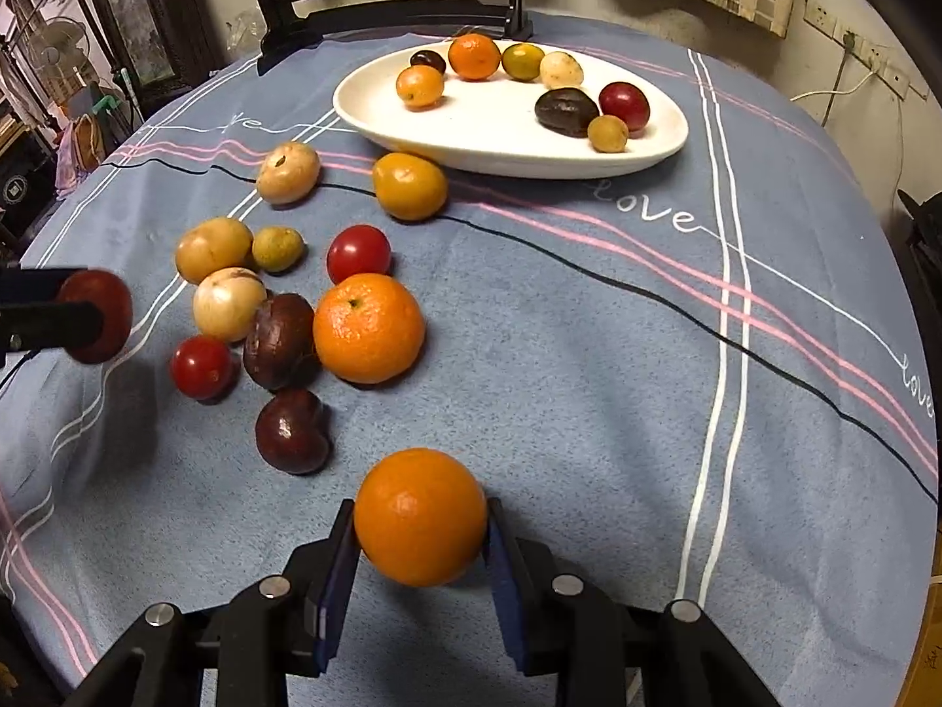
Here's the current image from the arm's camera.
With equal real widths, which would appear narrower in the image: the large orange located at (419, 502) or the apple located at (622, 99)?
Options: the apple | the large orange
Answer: the apple
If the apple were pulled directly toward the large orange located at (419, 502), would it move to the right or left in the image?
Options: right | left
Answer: left
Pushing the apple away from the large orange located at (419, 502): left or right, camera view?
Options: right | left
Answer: right
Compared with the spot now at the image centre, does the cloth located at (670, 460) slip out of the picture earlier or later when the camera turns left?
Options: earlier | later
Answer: earlier
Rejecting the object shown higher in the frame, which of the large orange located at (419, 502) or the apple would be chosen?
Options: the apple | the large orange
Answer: the large orange
